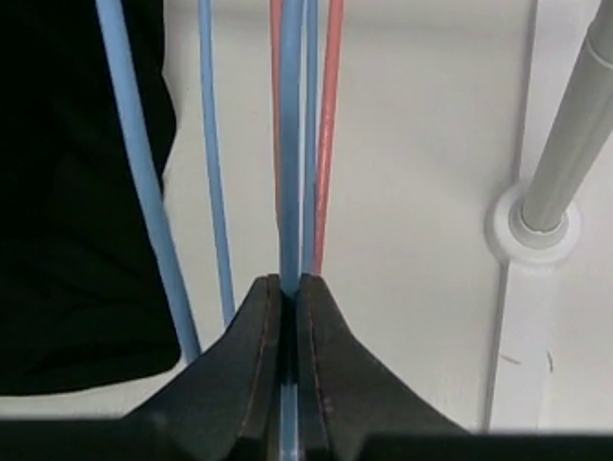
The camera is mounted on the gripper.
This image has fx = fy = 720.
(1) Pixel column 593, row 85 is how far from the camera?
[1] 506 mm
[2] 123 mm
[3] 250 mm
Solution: 3
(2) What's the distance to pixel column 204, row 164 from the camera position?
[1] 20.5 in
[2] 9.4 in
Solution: 1
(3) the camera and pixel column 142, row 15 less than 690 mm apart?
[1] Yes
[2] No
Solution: 1
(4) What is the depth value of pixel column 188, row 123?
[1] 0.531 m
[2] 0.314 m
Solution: 1
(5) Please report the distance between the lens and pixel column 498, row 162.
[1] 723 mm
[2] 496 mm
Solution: 2
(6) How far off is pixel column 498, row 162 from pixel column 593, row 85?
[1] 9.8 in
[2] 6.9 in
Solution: 1
